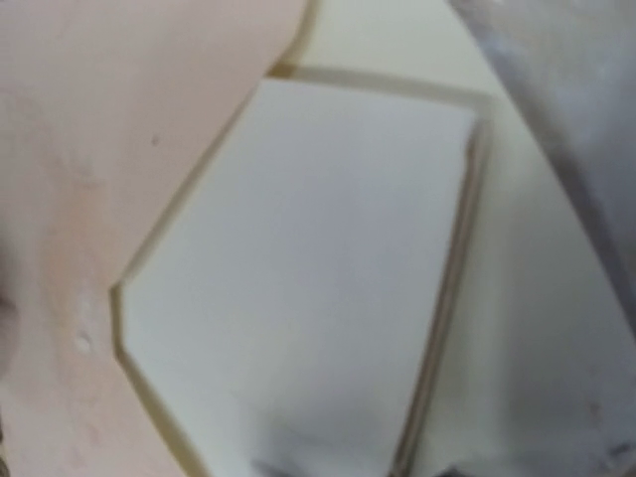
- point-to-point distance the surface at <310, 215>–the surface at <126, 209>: 0.04 m
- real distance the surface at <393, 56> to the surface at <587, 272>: 0.05 m
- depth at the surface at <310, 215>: 0.09 m
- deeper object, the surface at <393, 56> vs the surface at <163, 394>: The surface at <163, 394>
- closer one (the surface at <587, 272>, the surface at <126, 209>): The surface at <587, 272>
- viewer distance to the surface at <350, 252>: 0.09 m
